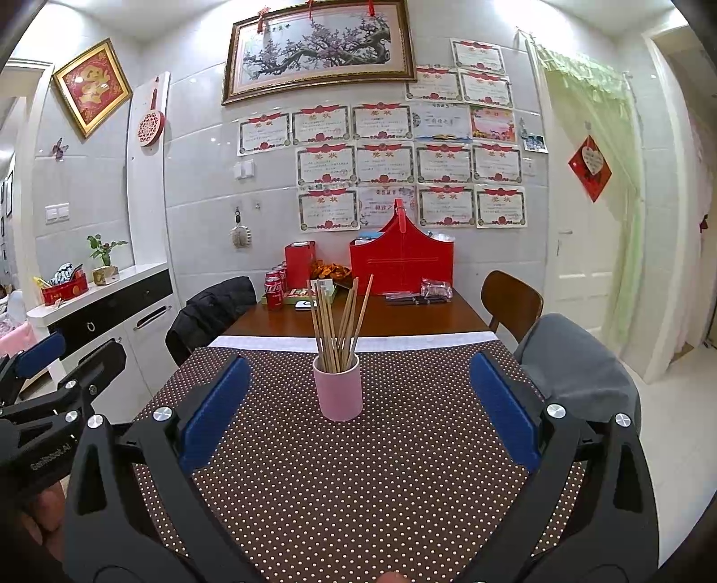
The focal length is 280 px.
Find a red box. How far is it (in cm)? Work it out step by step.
Pixel: (404, 256)
Edges: (349, 248), (453, 244)
Size in the image = √((453 - 349)² + (248 - 244)²) = 104 px
Actual size ≈ 40.2 cm
Depth = focal length × actual size / size in the image = 280 × 40.2 / 104 = 108.2 cm
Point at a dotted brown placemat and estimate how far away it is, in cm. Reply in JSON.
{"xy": [407, 486], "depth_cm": 29.8}
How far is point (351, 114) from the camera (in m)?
1.096
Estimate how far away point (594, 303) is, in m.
1.364
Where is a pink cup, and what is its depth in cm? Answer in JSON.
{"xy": [337, 389], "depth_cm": 42.4}
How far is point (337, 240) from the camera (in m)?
1.251
